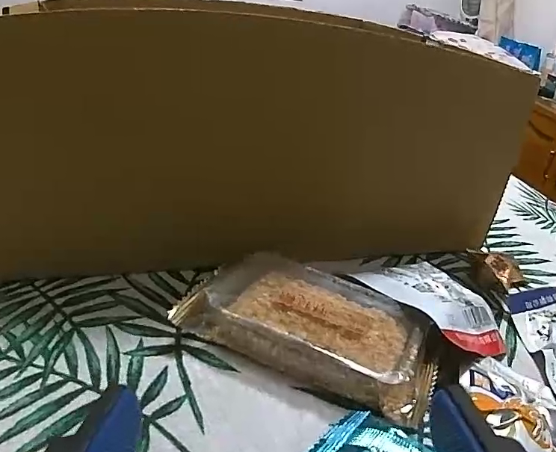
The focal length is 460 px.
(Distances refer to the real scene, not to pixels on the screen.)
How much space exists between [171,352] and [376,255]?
5.26 inches

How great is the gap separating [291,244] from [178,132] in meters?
0.085

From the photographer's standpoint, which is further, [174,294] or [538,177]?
[538,177]

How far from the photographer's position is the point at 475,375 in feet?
0.549

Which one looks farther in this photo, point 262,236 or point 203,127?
point 262,236

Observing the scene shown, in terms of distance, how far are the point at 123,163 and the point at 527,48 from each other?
6.853ft

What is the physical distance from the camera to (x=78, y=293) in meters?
0.196

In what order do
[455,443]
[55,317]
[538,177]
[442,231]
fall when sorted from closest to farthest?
[455,443], [55,317], [442,231], [538,177]

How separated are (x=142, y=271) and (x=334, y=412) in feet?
0.375

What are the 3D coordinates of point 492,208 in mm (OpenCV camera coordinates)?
(136, -14, 269)

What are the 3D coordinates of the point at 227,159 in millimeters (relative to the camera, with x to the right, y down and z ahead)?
(-22, -29, 198)

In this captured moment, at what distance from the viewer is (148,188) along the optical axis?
0.635 feet

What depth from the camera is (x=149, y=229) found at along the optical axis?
205mm

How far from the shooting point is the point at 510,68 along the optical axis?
21.6 cm

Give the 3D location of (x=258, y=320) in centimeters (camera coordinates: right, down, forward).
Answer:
(-0.7, 3.6, 17.0)

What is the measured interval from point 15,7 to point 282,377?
285 mm

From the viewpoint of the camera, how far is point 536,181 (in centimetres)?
143.4

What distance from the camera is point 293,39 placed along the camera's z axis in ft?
0.579

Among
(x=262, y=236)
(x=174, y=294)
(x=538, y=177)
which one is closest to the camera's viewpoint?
(x=174, y=294)

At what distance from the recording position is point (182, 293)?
8.14 inches

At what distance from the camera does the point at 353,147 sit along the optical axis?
21.4cm

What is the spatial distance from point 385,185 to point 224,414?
141 millimetres

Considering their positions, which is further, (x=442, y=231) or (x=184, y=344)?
(x=442, y=231)
